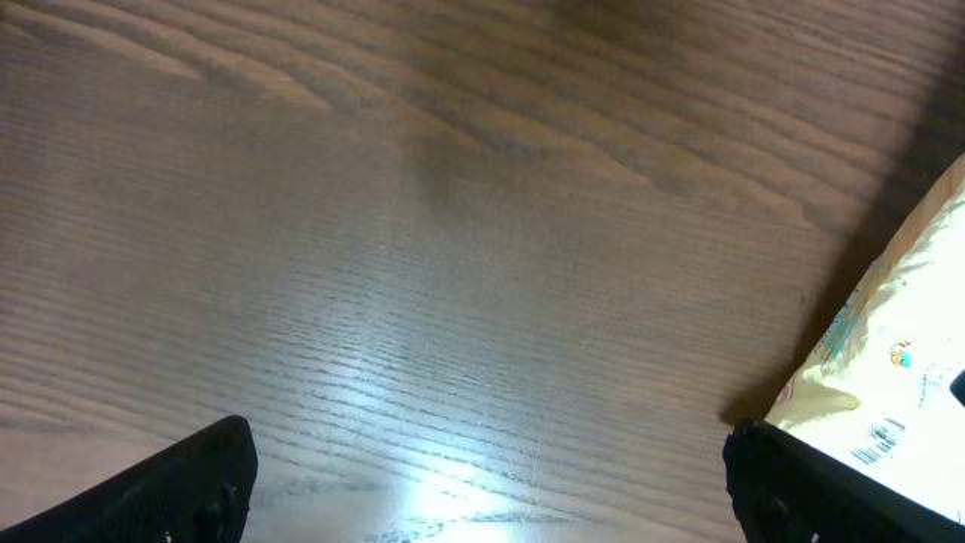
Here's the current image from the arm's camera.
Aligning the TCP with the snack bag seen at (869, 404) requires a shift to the right.
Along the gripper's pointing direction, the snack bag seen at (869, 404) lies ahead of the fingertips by 11.4 centimeters.
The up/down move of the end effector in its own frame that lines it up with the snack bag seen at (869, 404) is 9.0 centimeters down.
